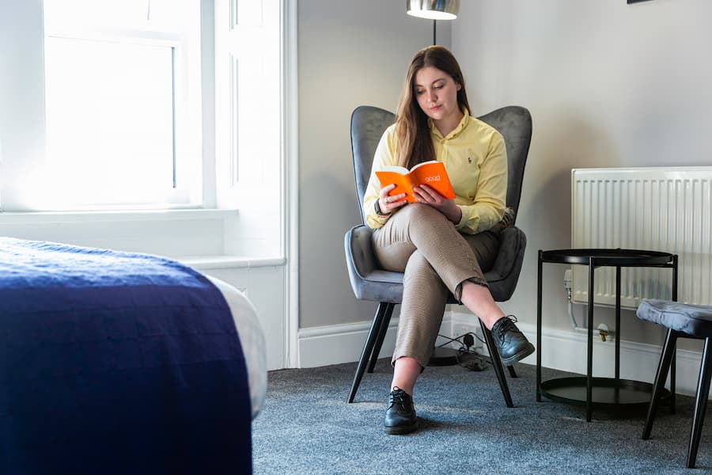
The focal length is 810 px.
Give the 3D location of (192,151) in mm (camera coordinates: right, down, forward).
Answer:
(-670, -352, 3316)

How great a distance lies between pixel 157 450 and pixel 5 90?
229cm

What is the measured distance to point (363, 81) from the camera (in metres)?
3.18

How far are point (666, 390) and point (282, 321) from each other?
1.35 metres

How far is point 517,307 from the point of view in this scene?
3.18 m

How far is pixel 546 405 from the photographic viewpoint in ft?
7.97

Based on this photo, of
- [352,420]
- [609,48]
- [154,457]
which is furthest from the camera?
[609,48]

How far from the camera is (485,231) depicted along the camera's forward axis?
2.48m

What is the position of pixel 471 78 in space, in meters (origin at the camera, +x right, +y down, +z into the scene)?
(0.47, -0.65, 3.32)

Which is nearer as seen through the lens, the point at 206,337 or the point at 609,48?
the point at 206,337

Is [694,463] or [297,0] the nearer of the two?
[694,463]

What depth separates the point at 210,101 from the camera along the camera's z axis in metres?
3.30

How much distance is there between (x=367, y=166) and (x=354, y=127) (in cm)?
15

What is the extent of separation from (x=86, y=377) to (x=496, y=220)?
181cm

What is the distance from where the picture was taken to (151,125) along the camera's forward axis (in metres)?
3.23

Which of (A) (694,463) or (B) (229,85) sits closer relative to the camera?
(A) (694,463)

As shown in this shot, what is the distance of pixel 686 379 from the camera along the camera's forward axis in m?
2.59

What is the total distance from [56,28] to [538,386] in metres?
2.11

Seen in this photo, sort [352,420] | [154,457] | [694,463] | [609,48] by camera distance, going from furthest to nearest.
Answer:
[609,48], [352,420], [694,463], [154,457]

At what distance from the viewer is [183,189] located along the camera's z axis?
3.30 m

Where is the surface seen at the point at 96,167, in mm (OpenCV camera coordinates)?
(-992, -268, 3094)

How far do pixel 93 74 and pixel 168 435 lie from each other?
2.50m

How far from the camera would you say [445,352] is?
3.17m
